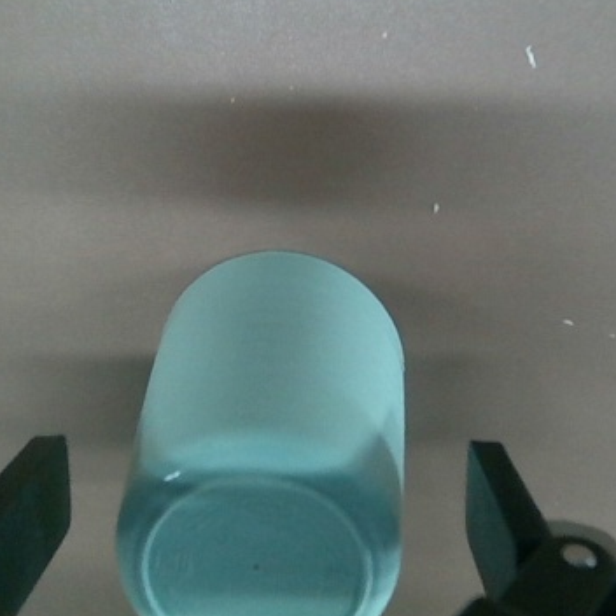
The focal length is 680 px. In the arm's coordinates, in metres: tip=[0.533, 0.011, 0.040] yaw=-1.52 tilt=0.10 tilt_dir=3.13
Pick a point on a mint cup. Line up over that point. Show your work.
Mint cup: at (261, 436)
Where the gripper would land: (274, 457)
Error right in the picture ≈ 0.002 m
Error up in the picture ≈ 0.030 m
Picture right, in the arm's axes = (cos(yaw), sin(yaw)) = (cos(-1.52), sin(-1.52)) = (0.051, -0.999)
Picture up, in the arm's axes = (-sin(yaw), cos(yaw)) = (0.999, 0.051)
Move = error right × picture right + error up × picture up = 0.002 × (0.051, -0.999) + 0.030 × (0.999, 0.051) = (0.030, 0.000) m
New position = tip + move = (0.533, 0.011) + (0.030, 0.000) = (0.563, 0.011) m
Length of the move = √(0.030² + 0.000²) = 0.030 m
Already lined up (within 0.02 m)? 0.030 ≥ 0.02, so no
